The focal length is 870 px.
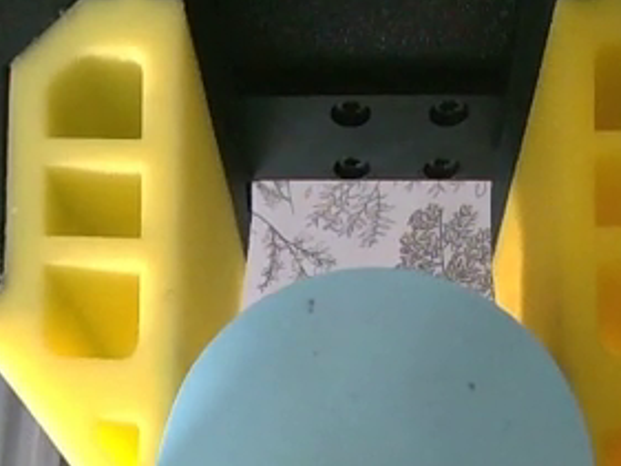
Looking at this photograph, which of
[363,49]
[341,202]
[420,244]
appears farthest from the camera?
[341,202]

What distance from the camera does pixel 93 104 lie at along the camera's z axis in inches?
3.93

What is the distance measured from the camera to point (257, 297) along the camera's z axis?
40.3 centimetres

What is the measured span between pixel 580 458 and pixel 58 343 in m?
0.054

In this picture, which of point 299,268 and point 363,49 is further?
point 299,268

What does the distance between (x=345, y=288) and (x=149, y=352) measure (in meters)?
0.024

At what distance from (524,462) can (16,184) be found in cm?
6.0

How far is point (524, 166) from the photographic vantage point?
100 millimetres

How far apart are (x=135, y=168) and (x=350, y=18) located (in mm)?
45

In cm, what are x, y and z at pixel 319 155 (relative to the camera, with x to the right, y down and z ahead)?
(0.1, -1.2, 14.3)

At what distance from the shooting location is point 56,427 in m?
0.089

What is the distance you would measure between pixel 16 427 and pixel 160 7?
0.348m

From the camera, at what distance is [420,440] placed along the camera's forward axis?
73 millimetres

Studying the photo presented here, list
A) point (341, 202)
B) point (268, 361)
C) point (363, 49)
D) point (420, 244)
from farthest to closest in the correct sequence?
1. point (341, 202)
2. point (420, 244)
3. point (363, 49)
4. point (268, 361)

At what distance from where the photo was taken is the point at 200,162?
10.2cm

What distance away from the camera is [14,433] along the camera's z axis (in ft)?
1.308

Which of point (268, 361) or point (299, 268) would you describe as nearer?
point (268, 361)

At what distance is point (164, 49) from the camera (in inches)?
3.76

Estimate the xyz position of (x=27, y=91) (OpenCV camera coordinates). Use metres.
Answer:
(-0.031, -0.015, 0.096)

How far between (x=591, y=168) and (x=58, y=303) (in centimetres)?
5.8

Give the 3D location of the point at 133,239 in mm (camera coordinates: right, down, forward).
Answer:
(-19, 1, 92)

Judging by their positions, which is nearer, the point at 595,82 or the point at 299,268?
the point at 595,82

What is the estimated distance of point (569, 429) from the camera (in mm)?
73
